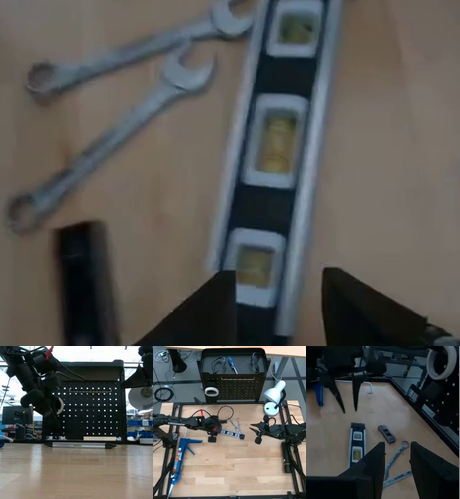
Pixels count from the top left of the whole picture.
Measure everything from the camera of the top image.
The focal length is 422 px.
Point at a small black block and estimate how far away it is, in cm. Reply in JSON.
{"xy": [84, 291], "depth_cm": 20.3}
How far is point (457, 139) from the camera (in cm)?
18.8
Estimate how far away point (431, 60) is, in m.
0.20
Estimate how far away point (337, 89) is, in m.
0.21
